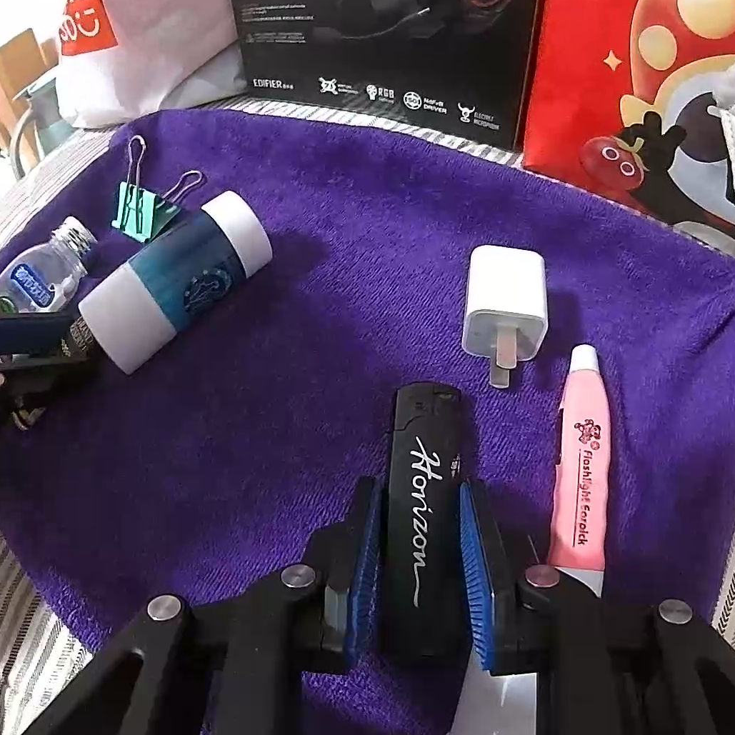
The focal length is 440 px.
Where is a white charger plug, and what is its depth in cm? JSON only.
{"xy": [505, 305], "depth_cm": 12.9}
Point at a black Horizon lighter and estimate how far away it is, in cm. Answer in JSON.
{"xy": [426, 508], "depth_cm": 11.3}
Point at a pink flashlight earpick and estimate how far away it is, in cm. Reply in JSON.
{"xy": [582, 458], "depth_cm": 12.1}
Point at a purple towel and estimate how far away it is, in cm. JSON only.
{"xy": [338, 216], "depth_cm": 18.4}
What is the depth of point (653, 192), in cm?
17.9
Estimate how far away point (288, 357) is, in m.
0.150
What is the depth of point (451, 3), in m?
0.161
